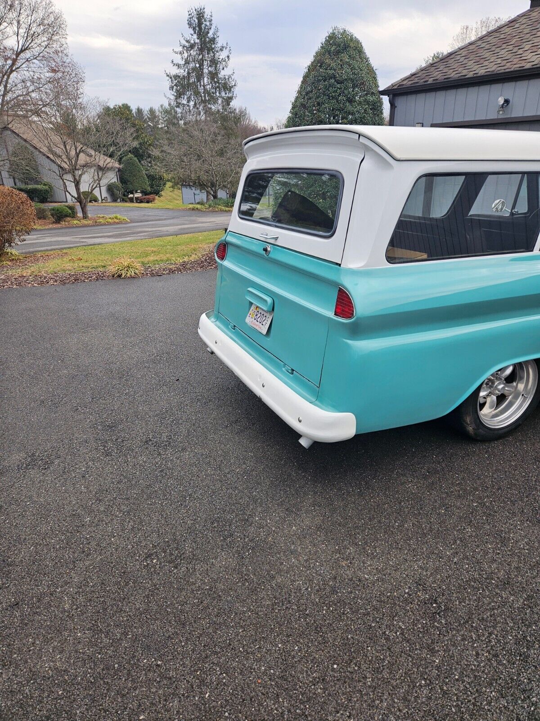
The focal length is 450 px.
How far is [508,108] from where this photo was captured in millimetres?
9398

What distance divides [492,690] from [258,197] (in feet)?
10.4

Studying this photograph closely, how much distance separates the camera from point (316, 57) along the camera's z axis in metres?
12.7

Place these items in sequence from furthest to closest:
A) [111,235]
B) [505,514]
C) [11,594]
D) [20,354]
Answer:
[111,235] → [20,354] → [505,514] → [11,594]

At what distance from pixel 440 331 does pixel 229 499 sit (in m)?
1.60

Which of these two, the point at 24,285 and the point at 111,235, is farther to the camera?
the point at 111,235

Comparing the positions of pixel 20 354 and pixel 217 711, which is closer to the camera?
pixel 217 711

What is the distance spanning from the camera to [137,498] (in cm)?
273

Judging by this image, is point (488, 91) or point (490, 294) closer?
point (490, 294)

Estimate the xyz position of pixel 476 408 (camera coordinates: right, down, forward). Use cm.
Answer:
(142, 33, 308)

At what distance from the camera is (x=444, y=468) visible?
301 cm

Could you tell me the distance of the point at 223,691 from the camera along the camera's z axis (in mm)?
1705

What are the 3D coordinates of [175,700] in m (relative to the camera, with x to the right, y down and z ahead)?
(-0.36, 1.27, 1.67)

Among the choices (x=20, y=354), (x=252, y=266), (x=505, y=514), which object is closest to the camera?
(x=505, y=514)

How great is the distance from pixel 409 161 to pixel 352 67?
41.1 feet

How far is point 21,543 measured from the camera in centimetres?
240

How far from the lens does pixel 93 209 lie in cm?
3144

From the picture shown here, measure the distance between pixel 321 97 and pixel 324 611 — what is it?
13.7 m

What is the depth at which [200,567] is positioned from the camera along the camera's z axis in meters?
2.25

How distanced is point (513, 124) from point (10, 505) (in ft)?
36.3

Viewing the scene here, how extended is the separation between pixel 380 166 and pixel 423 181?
286mm

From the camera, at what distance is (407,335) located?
248 cm

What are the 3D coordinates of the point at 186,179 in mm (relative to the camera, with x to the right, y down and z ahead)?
(-5931, -12837, 31703)
